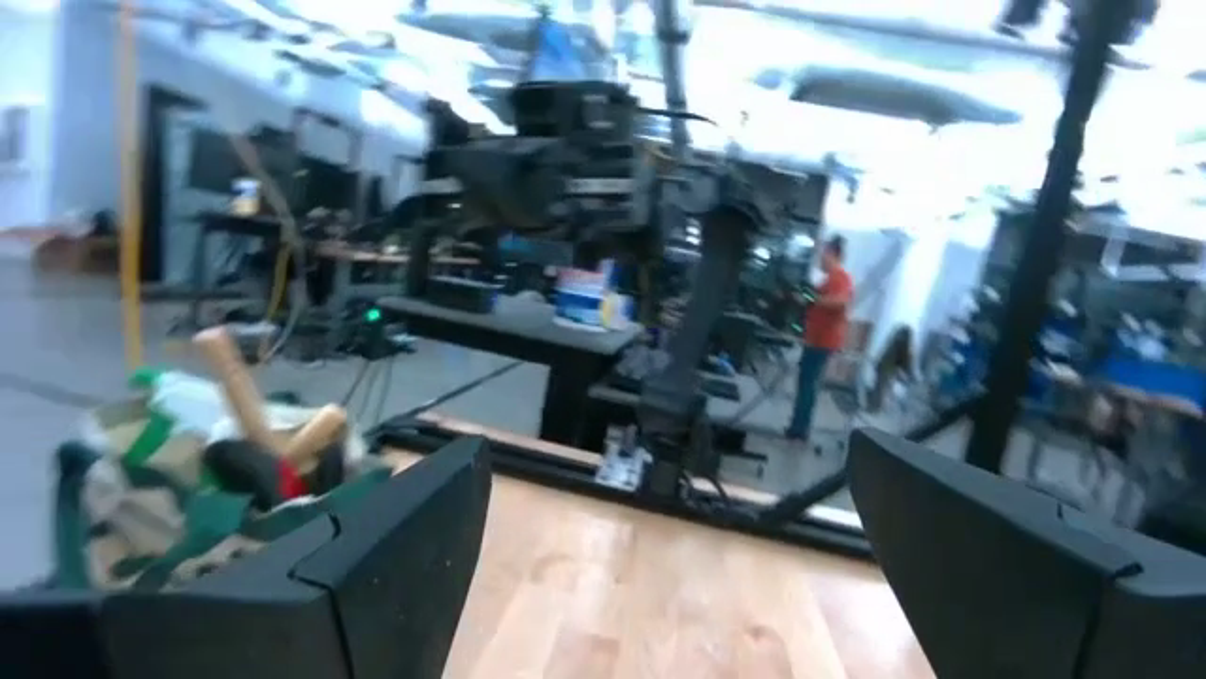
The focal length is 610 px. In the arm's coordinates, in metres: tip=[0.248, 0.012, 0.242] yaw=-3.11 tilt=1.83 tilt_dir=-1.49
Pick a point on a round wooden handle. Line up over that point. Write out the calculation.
Round wooden handle: pixel (240, 385)
Spot straight below the gripper: below the picture
Offset right in the picture: about -0.219 m
Offset up in the picture: about 0.249 m
Picture right, in the arm's axes = (cos(yaw), sin(yaw)) = (cos(-3.11), sin(-3.11)) = (-1.000, -0.032)
Picture up, in the arm's axes = (-sin(yaw), cos(yaw)) = (0.032, -1.000)
Move = offset right * picture right + offset up * picture up = -0.219 * (-1.000, -0.032) + 0.249 * (0.032, -1.000) = (0.227, -0.242) m
Target = tip + move = (0.248, 0.012) + (0.227, -0.242) = (0.475, -0.230) m
Length of the move = sqrt(0.227^2 + (-0.242)^2) = 0.332 m
Lined up before the move (within 0.02 m)? 0.332 >= 0.02, so no
